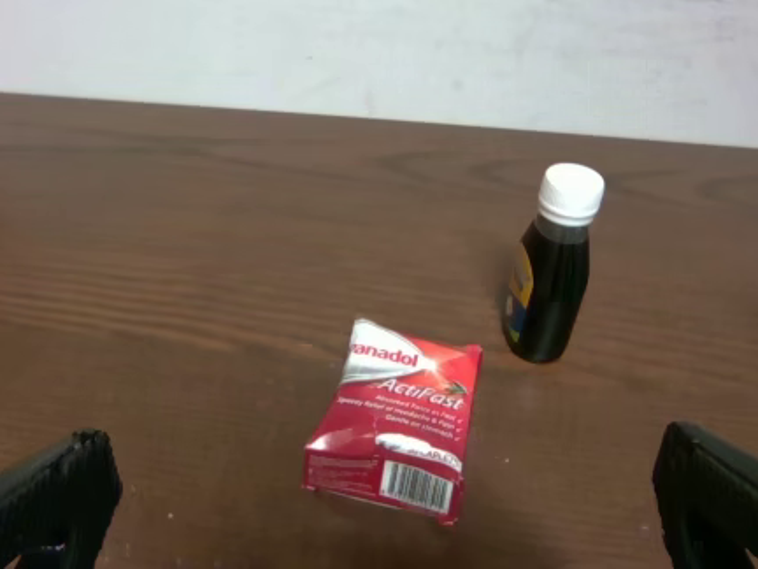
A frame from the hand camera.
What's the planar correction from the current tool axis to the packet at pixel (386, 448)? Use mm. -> Right 6 mm, down 109 mm.
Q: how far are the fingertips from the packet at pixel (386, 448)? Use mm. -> 155 mm.
